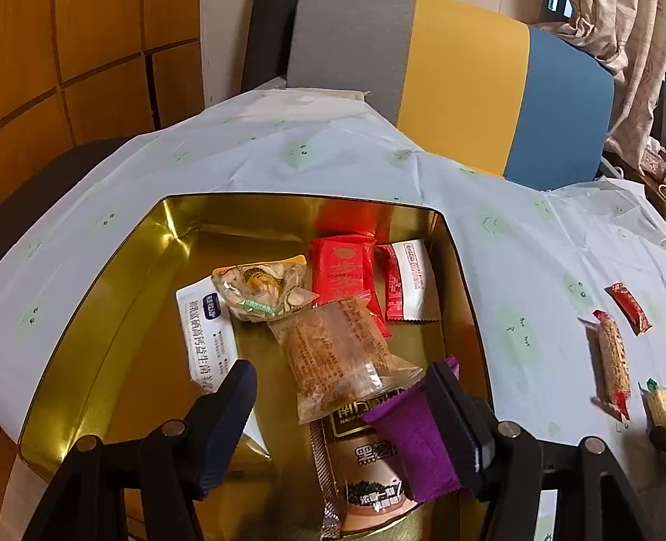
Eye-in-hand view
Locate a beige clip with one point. There isn't a beige clip in this view.
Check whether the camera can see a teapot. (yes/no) no
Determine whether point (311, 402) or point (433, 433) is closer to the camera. point (433, 433)
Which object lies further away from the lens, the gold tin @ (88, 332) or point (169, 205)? point (169, 205)
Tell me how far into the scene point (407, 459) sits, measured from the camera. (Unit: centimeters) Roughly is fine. ~13cm
